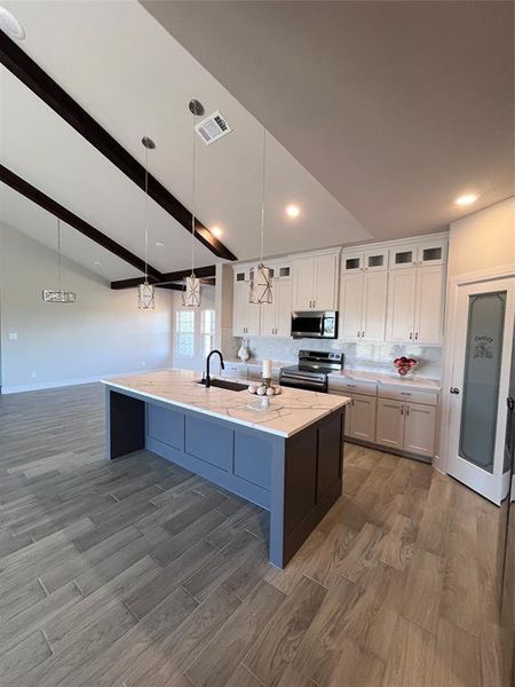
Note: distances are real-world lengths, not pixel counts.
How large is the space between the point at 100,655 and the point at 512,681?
1.81 m

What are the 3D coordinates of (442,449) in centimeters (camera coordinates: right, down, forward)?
(207, 118, 320)

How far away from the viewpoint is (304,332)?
4543 millimetres

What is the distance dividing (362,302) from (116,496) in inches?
147

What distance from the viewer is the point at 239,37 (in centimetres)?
123

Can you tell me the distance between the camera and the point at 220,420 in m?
2.12

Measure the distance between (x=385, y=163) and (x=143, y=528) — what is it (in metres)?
3.24

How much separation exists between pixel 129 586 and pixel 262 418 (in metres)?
1.25

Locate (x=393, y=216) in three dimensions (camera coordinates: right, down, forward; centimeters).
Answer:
(143, -133, 301)

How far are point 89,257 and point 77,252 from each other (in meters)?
0.25

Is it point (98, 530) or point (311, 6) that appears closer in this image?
point (311, 6)

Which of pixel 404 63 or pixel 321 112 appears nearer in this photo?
pixel 404 63

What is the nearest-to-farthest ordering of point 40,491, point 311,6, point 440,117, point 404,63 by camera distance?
1. point 311,6
2. point 404,63
3. point 440,117
4. point 40,491

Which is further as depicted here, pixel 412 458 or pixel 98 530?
pixel 412 458

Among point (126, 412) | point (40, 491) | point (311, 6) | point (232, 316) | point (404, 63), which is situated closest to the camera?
point (311, 6)

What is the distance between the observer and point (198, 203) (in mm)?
3994

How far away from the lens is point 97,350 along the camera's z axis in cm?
755

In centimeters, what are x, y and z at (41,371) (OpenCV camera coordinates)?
(-497, 65, 659)

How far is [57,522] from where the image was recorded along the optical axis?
2234 millimetres

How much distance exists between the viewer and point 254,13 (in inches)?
44.6

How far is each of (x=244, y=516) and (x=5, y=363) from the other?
651 cm

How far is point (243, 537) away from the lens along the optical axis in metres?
2.12

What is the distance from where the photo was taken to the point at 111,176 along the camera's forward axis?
388 cm
